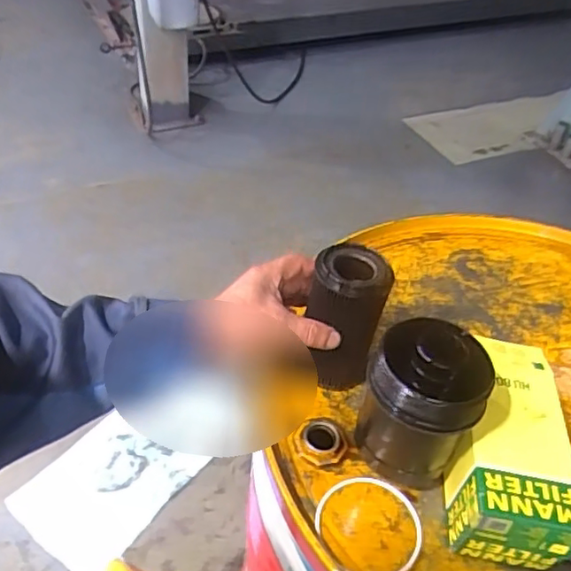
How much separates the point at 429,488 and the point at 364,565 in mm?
95

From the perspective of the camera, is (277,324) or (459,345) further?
(277,324)

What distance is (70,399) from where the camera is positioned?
0.435 m

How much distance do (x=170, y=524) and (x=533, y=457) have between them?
1099 millimetres

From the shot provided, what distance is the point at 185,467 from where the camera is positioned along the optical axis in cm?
149.6

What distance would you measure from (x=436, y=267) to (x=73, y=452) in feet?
3.685

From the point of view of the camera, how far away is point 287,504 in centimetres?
48.9

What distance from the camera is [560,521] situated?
437 millimetres

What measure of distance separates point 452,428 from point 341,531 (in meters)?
0.132

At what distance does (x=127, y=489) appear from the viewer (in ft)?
4.753

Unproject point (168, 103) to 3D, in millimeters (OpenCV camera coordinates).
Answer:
(-517, -803, 2613)

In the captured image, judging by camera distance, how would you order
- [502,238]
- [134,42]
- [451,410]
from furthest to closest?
1. [134,42]
2. [502,238]
3. [451,410]

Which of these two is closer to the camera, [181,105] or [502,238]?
[502,238]

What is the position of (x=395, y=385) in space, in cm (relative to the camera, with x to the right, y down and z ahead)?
(8.1, 7.5, 44.8)

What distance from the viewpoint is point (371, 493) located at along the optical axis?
518mm

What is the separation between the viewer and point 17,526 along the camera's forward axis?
1339 mm

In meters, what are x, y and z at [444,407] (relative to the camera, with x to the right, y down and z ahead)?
(0.113, 0.087, 0.431)

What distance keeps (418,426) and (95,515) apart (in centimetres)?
119.0

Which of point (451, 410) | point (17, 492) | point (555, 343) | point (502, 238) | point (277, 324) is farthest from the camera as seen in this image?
point (17, 492)

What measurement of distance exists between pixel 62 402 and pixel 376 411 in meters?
0.269

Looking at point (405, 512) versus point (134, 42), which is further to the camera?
point (134, 42)

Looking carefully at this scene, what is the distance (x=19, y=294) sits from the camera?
44.3 cm

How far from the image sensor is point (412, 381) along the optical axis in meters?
0.451
